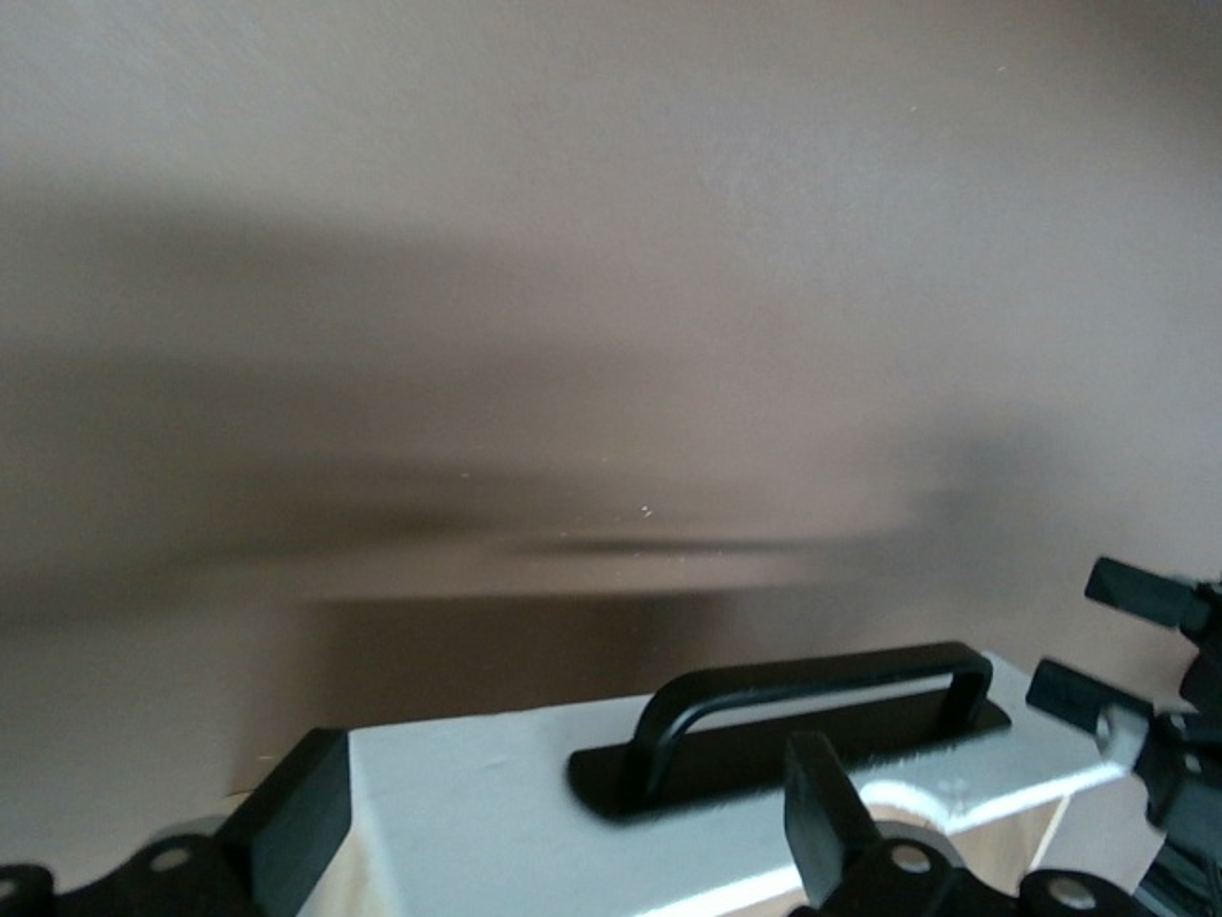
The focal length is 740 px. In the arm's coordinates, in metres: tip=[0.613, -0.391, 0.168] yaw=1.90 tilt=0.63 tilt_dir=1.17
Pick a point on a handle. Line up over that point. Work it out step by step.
Handle: at (707, 692)
Going straight down, the gripper lands at: (383, 444)
Gap right in the image ≈ 0.058 m
Gap up in the image ≈ -0.037 m
Image right, in the arm's axes = (cos(yaw), sin(yaw)) = (cos(1.90), sin(1.90)) = (-0.323, 0.946)
Image up, in the arm's axes = (-sin(yaw), cos(yaw)) = (-0.946, -0.323)
Move = gap right * image right + gap up * image up = 0.058 * (-0.323, 0.946) + (-0.037) * (-0.946, -0.323) = (0.016, 0.067) m
New position = tip + move = (0.613, -0.391) + (0.016, 0.067) = (0.629, -0.324) m
Length of the move = sqrt(0.016^2 + 0.067^2) = 0.069 m
Lined up before the move (within 0.02 m)? 0.069 >= 0.02, so no
